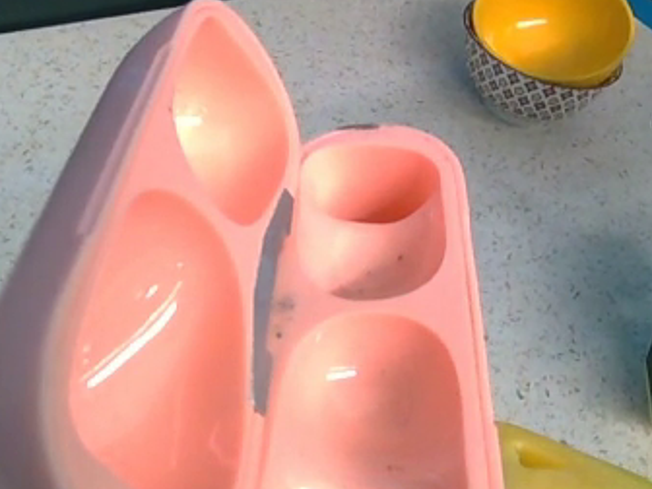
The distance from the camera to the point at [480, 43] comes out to 49.8 centimetres.
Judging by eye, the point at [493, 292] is 44.1 centimetres from the camera.
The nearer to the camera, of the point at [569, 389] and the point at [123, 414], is the point at [123, 414].
